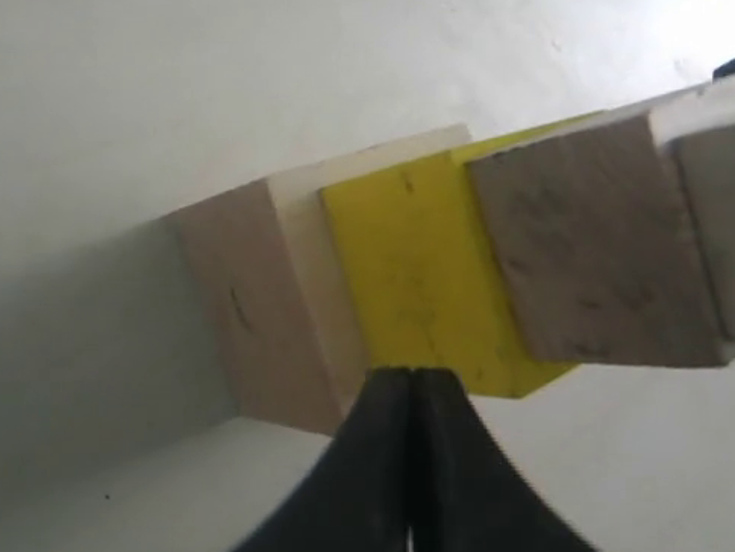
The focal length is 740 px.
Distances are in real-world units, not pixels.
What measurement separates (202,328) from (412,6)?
177 millimetres

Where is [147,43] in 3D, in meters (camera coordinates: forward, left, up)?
(0.274, 0.080, 0.085)

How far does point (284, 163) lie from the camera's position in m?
0.300

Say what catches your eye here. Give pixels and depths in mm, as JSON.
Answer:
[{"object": "yellow cube", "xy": [423, 282], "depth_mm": 187}]

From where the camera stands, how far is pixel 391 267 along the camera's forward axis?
19.7cm

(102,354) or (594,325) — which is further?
(102,354)

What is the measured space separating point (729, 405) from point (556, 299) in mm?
354

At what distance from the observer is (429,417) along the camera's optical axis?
0.099 meters

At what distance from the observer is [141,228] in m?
0.269

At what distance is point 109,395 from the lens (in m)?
0.260

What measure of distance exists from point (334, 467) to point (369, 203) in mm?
117

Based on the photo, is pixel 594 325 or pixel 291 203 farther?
pixel 291 203

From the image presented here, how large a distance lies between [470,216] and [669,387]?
306 millimetres

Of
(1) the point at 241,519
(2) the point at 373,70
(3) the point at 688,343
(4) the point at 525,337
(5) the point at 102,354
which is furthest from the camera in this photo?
(2) the point at 373,70

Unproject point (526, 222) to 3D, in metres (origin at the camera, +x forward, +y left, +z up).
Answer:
(0.156, -0.034, 0.011)

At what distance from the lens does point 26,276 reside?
9.78 inches

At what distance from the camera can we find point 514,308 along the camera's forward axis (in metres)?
0.169

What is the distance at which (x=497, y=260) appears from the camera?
168mm
